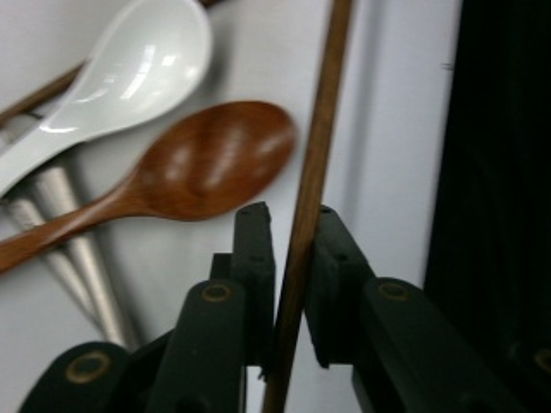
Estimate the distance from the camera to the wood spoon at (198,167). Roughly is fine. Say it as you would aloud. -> one hundred thirty-eight millimetres
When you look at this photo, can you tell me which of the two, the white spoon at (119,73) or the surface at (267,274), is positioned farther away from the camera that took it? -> the white spoon at (119,73)
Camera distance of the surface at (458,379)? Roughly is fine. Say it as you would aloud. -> fifty-two millimetres
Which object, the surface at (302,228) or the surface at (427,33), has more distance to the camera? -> the surface at (427,33)
